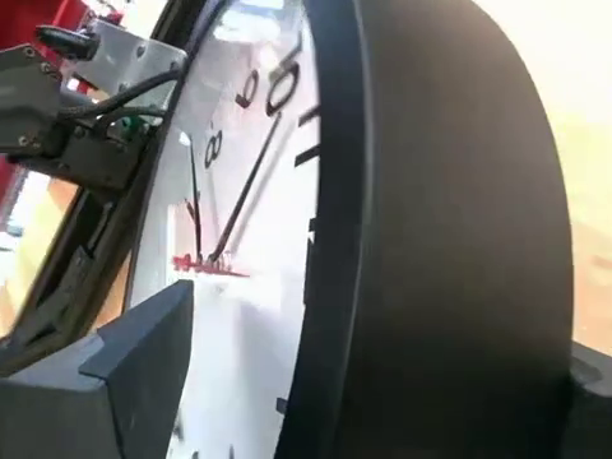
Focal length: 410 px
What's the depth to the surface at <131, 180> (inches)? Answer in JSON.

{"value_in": 10.5}

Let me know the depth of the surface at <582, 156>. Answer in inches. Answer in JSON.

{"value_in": 5.4}

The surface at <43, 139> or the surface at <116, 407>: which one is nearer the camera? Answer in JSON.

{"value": "surface at <116, 407>"}

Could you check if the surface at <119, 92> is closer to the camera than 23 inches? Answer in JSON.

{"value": true}

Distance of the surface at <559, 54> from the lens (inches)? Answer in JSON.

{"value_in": 5.8}

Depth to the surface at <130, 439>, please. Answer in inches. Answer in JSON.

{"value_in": 2.7}

